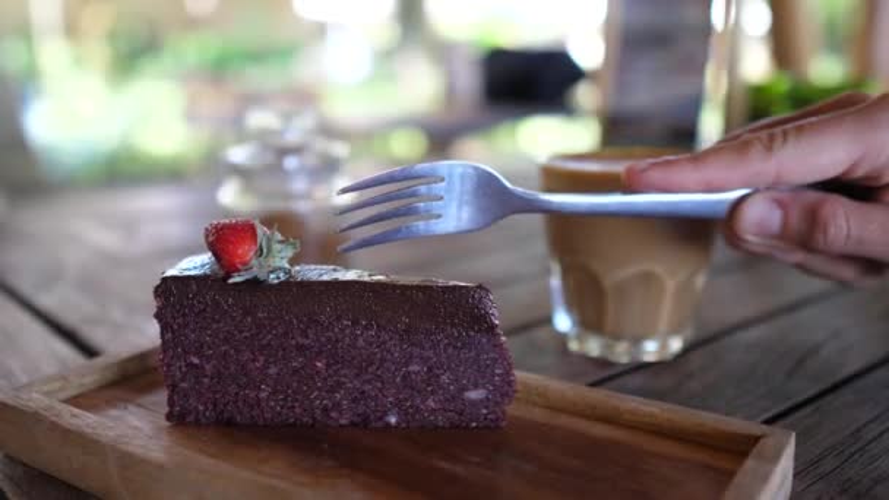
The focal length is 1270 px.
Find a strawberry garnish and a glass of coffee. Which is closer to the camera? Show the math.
Strawberry garnish: at (249, 250), depth ~ 43.2 cm
Glass of coffee: at (622, 266), depth ~ 49.6 cm
Depths: 43.2 < 49.6
Closer to the camera: strawberry garnish
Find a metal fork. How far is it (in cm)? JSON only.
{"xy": [496, 202], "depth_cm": 45.7}
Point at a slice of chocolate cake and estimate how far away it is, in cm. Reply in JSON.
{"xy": [331, 348], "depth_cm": 43.6}
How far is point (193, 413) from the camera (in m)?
0.432
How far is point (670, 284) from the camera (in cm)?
49.7
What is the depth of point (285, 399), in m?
0.436
